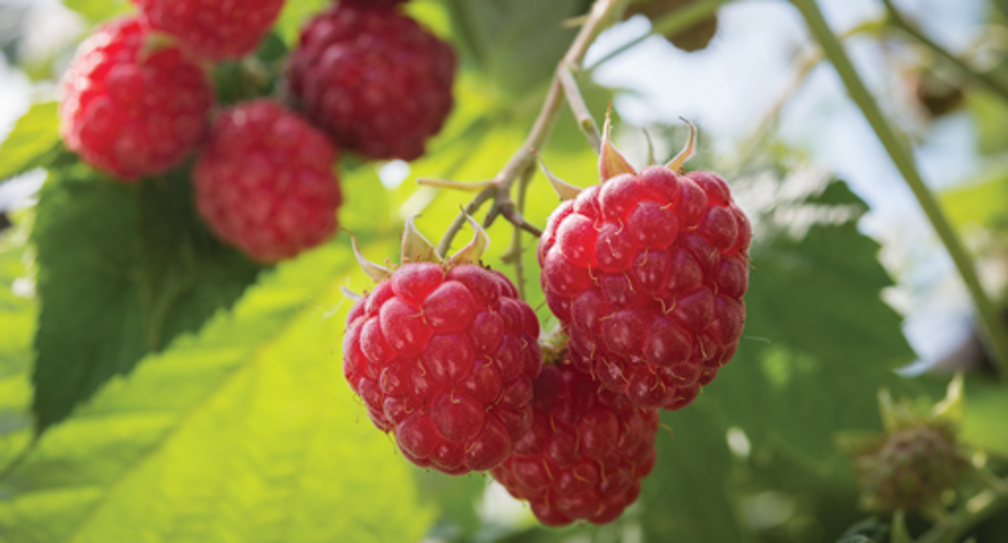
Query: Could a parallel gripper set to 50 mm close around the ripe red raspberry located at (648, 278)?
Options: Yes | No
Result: Yes
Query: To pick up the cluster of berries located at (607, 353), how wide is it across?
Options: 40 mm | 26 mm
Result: 40 mm
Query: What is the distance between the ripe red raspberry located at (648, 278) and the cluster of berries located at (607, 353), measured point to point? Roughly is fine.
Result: 8 mm.
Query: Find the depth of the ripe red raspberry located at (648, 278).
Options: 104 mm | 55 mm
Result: 104 mm
